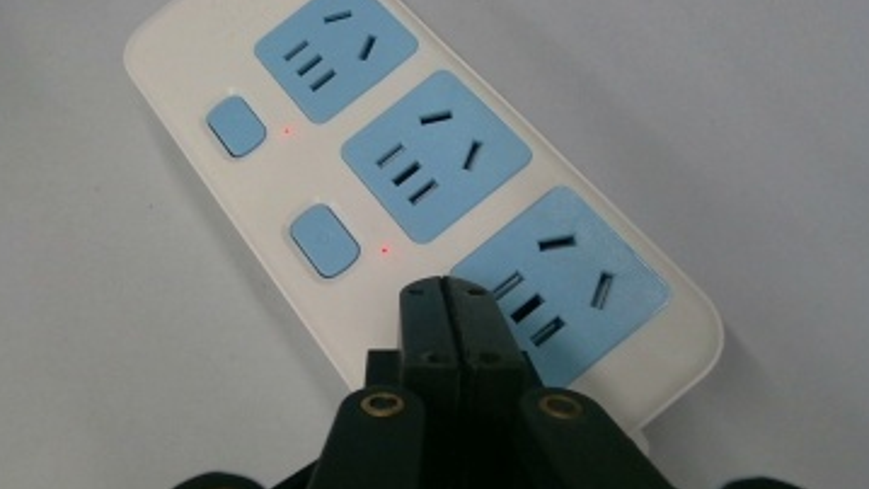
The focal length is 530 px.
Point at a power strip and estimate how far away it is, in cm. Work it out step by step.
Location: (381, 175)
Edge pixels: (305, 323), (511, 109)
Apparent size = sqrt((511 - 305)^2 + (323 - 109)^2) = 297 px
True size ≈ 7.0 cm
Depth = focal length * true size / apparent size = 530 * 7.0 / 297 = 12.5 cm
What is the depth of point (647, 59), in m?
0.151
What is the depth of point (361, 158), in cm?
12.8
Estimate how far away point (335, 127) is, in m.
0.132
